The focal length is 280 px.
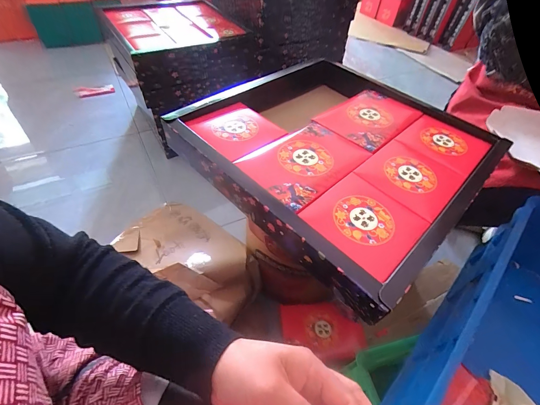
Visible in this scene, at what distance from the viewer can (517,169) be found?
546mm

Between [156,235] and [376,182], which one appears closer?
[376,182]

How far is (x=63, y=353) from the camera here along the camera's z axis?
0.331 meters

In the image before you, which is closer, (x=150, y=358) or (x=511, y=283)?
(x=150, y=358)

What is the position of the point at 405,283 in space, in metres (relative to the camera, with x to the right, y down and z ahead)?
(0.144, 0.086, 0.301)

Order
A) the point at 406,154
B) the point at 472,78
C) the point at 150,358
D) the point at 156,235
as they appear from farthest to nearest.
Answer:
the point at 472,78, the point at 156,235, the point at 406,154, the point at 150,358

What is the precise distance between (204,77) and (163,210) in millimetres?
518

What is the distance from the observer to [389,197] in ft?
1.362

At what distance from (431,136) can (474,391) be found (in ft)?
1.309

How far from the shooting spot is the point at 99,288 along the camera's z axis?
253mm

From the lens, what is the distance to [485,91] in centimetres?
73.6

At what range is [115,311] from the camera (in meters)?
0.248

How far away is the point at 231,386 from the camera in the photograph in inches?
7.82

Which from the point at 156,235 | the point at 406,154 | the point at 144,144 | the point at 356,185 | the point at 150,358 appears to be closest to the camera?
the point at 150,358

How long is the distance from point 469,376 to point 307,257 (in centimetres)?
29.8

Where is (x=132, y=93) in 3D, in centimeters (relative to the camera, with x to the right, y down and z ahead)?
(-65.9, -52.0, 135.4)

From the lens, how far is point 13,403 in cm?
15.5

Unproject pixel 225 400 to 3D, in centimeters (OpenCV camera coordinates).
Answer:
(-3.2, 14.3, 20.4)

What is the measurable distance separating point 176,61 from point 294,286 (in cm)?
77.1

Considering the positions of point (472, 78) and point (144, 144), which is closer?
point (472, 78)

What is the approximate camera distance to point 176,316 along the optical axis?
24.4 centimetres

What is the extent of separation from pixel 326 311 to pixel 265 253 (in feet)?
0.760

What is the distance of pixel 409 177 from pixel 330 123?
7.19 inches
